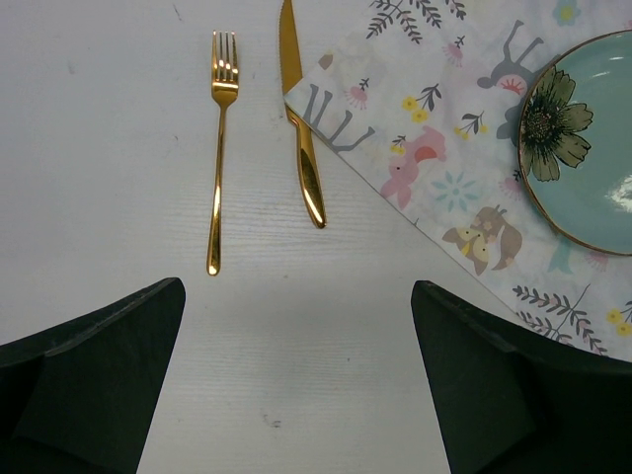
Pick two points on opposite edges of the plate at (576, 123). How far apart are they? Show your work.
True size ~ 17.4 cm
Opposite edges: (575, 47), (575, 241)
Size in pixels = 241 - 47 = 194 px
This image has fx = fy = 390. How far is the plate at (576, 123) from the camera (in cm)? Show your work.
Distance = focal length * true size / size in pixels = 390 * 17.4 / 194 = 35.0 cm
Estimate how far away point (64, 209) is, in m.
0.34
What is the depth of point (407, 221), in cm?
34.8
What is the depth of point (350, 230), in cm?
34.6
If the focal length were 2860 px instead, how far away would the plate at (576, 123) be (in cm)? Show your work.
Distance = focal length * true size / size in pixels = 2860 * 17.4 / 194 = 256.5 cm
